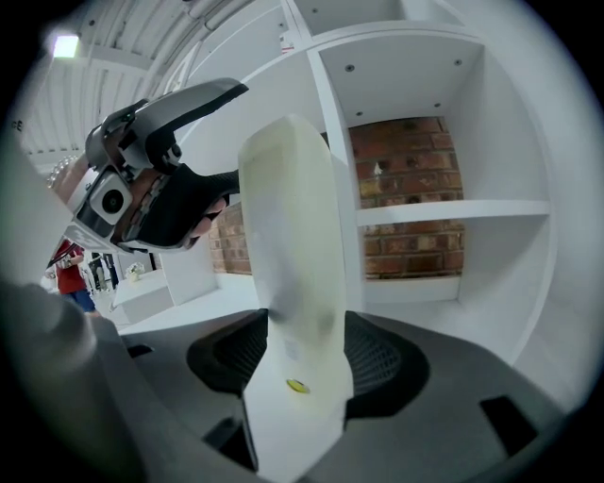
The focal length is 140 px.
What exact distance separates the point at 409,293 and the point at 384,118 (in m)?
0.438

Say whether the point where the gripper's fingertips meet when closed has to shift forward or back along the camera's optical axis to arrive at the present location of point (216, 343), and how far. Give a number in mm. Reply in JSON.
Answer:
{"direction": "back", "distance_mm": 59}

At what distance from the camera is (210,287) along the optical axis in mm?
615

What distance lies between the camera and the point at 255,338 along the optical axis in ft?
0.258

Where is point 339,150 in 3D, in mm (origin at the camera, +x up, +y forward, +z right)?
(85, 118, 32)

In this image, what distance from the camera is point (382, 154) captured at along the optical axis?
33.9 centimetres

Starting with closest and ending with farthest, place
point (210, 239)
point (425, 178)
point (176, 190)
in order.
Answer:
point (176, 190) < point (425, 178) < point (210, 239)

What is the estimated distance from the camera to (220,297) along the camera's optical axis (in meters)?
0.528

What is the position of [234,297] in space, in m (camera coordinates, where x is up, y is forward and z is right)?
(-0.225, 0.515, -0.278)

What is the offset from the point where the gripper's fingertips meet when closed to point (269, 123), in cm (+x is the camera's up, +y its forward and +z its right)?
(32.6, 16.3, -7.4)

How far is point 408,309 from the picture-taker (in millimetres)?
286

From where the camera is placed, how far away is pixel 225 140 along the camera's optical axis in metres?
0.293

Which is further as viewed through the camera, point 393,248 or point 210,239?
point 210,239

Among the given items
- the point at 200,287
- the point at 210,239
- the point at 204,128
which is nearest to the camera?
the point at 204,128

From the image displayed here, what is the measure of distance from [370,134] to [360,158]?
0.266ft

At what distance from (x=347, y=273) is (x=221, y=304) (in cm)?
53.5

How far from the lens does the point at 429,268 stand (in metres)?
0.333

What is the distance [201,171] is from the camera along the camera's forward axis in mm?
420

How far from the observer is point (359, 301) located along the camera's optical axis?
0.137 meters

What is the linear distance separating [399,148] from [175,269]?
0.910 metres

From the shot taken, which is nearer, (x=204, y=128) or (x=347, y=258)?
(x=347, y=258)

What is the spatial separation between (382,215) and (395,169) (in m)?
0.336

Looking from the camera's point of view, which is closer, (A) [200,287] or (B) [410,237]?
(B) [410,237]

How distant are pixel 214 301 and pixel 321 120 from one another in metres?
0.702

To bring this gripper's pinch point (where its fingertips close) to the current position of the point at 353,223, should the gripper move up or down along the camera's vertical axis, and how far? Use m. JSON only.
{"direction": "up", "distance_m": 0.069}

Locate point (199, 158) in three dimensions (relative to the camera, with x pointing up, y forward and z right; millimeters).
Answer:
(250, 336, -314)

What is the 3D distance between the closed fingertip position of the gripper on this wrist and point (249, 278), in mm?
470
